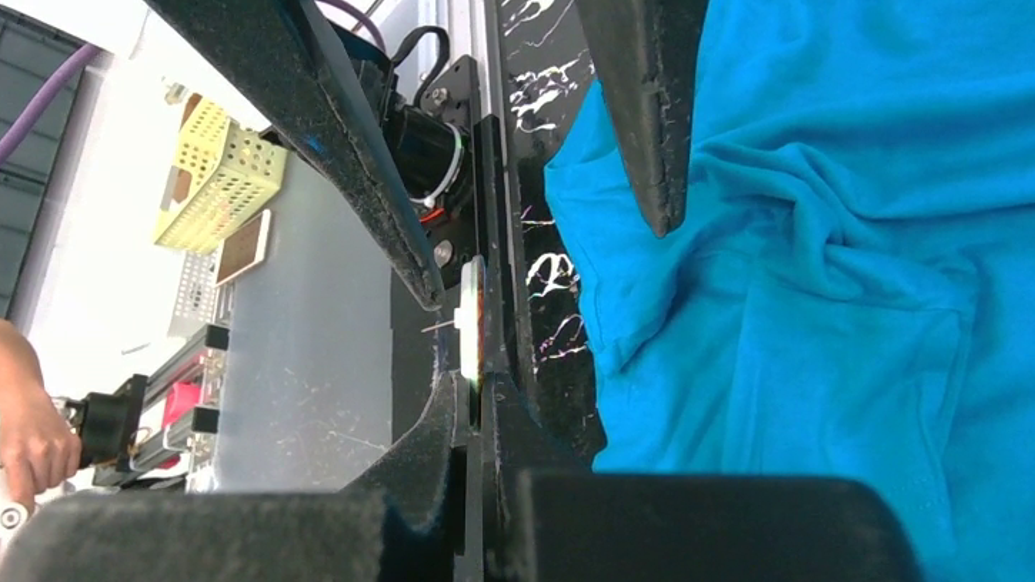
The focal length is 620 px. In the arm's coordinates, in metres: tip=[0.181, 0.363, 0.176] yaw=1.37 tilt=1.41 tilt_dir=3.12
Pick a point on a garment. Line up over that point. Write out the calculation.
Garment: pixel (852, 283)
Where the gripper would land: (738, 457)
Error right in the picture ~ 0.060 m
Error up in the picture ~ 0.045 m
Picture right, in the arm's axes = (cos(yaw), sin(yaw)) = (cos(1.37), sin(1.37)) = (0.199, 0.980)
Picture up, in the arm's axes = (-sin(yaw), cos(yaw)) = (-0.980, 0.199)
Move = error right * picture right + error up * picture up = 0.060 * (0.199, 0.980) + 0.045 * (-0.980, 0.199) = (-0.032, 0.068) m
Goal = tip + move = (0.181, 0.363) + (-0.032, 0.068) = (0.149, 0.431) m
Distance to move = sqrt((-0.032)**2 + 0.068**2) = 0.075 m
Lined up to begin with (within 0.02 m)? 0.075 >= 0.02, so no
